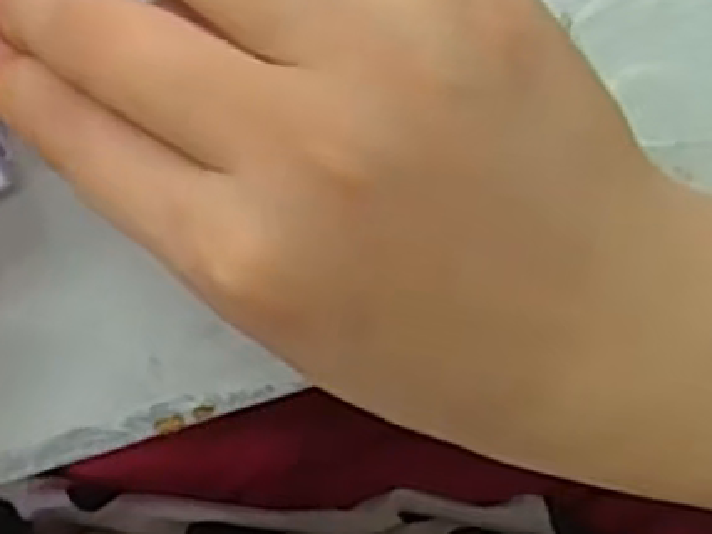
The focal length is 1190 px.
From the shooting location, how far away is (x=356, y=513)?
364 mm

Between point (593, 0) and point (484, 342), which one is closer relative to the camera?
point (484, 342)

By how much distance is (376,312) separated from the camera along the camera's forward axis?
0.612 feet

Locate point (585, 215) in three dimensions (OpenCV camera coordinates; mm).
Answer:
(38, -9, 196)

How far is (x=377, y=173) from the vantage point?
17.9cm

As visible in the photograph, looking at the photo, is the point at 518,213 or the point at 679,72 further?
the point at 679,72

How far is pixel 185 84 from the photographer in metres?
0.180

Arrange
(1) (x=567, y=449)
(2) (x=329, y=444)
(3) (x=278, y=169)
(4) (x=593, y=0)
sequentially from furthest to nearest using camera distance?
(2) (x=329, y=444), (4) (x=593, y=0), (1) (x=567, y=449), (3) (x=278, y=169)

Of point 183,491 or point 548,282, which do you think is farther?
point 183,491

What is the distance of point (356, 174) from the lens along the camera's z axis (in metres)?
0.178

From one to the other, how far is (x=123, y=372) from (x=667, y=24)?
0.137 metres

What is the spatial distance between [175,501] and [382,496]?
6.7 cm

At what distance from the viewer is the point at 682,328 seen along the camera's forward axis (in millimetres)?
203

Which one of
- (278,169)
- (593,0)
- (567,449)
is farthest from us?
(593,0)

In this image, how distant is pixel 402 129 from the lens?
17.9 cm

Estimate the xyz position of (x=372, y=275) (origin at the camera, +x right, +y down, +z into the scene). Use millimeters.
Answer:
(3, 1, 183)

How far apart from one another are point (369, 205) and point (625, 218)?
48 mm

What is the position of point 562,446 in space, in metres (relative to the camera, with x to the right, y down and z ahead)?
(0.036, 0.031, 0.208)

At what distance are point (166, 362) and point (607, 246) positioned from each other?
105 mm

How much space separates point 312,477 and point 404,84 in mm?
204

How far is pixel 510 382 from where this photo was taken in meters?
0.201

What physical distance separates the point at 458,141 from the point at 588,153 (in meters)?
0.027

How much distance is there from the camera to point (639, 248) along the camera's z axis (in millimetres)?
200
